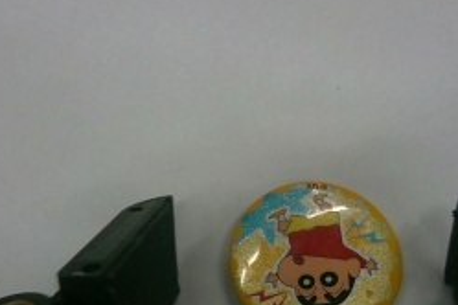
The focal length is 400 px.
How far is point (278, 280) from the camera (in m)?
0.104
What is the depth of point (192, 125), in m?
0.130
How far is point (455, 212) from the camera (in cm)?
9.1
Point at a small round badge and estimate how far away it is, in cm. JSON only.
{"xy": [315, 248], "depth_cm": 10.6}
